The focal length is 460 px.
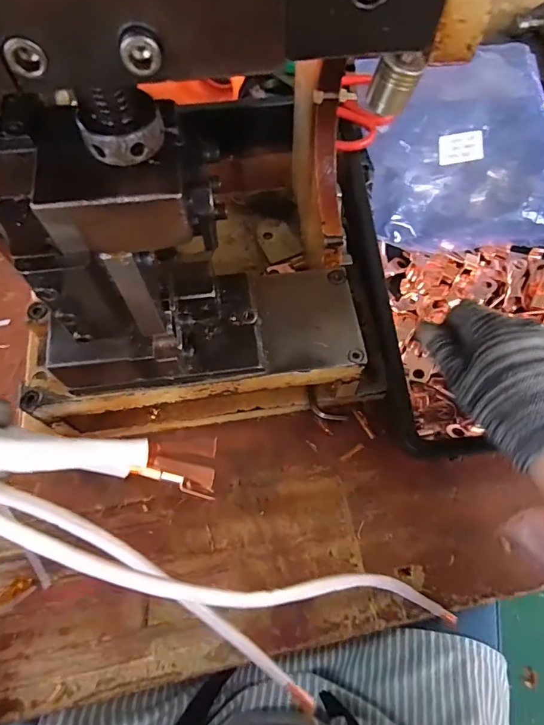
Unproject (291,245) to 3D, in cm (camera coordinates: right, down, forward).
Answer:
(2.0, -11.6, 45.5)

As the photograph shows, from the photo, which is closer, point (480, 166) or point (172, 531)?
point (172, 531)

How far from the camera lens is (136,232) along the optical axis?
0.19m

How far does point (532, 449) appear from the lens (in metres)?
0.25

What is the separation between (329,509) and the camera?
1.197ft

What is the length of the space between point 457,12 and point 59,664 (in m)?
0.42

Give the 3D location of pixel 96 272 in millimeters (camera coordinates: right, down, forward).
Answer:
(-78, -40, 209)

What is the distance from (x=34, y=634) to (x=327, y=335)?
0.30m

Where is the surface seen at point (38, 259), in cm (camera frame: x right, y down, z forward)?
(-9.6, -4.3, 19.4)

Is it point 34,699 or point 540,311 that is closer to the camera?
point 34,699

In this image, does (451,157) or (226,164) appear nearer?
(451,157)

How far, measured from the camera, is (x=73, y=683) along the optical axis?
0.32 metres

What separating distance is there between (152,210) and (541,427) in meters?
0.23

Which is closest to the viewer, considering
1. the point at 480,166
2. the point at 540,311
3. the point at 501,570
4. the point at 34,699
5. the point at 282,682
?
the point at 282,682

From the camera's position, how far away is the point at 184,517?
365 mm

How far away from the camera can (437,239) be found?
0.45m

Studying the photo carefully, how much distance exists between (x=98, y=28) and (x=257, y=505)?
12.51 inches

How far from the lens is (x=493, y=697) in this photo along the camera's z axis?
451 mm

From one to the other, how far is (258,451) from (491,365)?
0.20 metres

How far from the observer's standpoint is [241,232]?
46.0cm

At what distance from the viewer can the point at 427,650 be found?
0.47m

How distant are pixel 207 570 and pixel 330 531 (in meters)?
0.10

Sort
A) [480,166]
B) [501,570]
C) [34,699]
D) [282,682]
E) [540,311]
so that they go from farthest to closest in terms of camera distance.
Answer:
[480,166]
[540,311]
[501,570]
[34,699]
[282,682]
